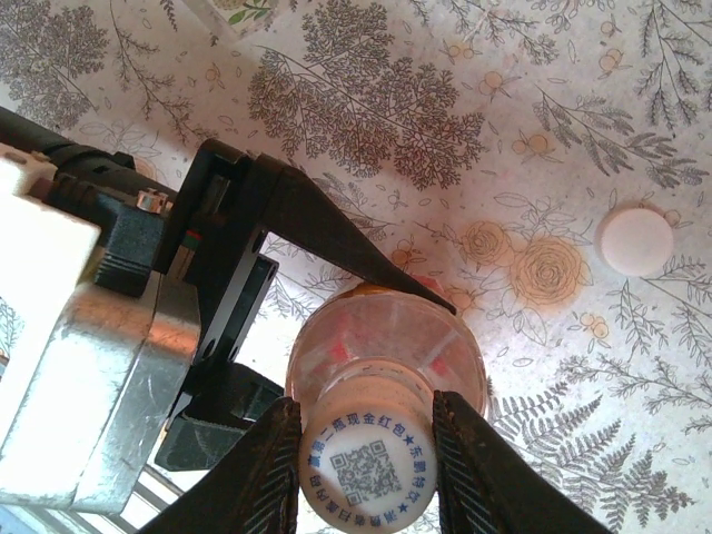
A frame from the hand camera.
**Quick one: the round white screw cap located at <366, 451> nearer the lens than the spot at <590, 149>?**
Yes.

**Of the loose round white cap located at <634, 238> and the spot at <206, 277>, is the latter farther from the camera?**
No.

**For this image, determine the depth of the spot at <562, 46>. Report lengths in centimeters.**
25.6 centimeters.

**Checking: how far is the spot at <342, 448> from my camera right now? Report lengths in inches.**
3.5 inches.

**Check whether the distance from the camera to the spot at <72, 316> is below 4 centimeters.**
No.

